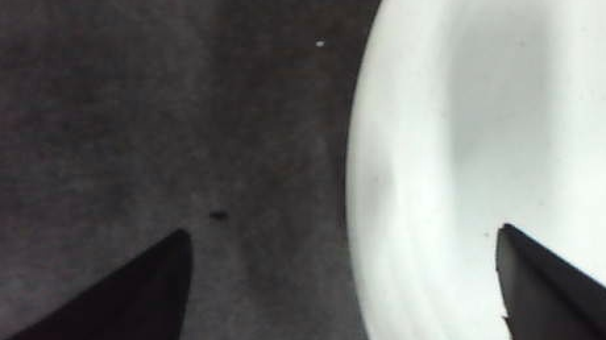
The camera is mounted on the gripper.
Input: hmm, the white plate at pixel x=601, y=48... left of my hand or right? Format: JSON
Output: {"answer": "right"}
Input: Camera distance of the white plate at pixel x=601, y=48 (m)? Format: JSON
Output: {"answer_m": 0.159}
